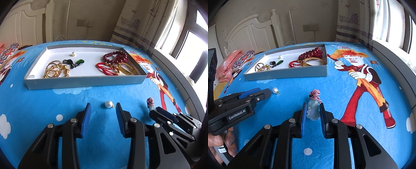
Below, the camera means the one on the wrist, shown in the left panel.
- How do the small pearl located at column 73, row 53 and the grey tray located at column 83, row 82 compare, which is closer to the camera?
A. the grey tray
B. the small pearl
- A
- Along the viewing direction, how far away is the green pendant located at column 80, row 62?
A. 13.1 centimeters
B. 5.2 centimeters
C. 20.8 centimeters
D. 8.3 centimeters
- C
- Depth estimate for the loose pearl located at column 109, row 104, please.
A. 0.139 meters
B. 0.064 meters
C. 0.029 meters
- A
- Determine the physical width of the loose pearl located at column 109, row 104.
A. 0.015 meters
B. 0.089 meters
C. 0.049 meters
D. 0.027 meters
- A
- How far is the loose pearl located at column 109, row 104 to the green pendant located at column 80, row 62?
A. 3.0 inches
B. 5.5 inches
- B
